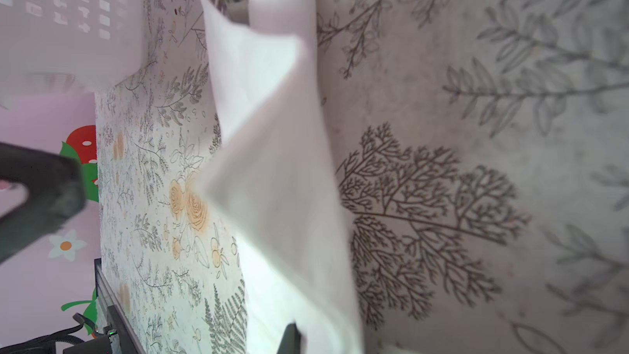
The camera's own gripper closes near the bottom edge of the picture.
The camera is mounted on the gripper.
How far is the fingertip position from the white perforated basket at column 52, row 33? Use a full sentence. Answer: Right now, the white perforated basket at column 52, row 33 is 256 millimeters from the gripper tips.
